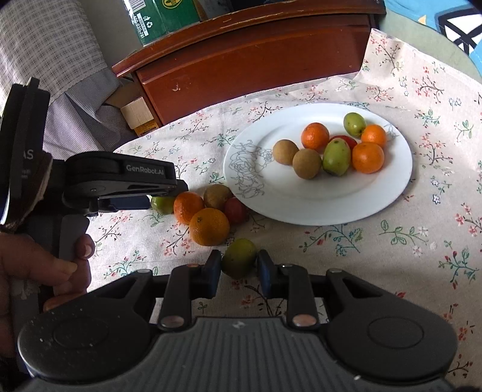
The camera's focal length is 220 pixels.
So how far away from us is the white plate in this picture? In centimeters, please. Its depth is about 21.4 centimeters.
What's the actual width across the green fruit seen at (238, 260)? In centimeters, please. Around 2.1 centimeters across.
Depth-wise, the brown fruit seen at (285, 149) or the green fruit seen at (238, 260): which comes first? The green fruit is the nearer one.
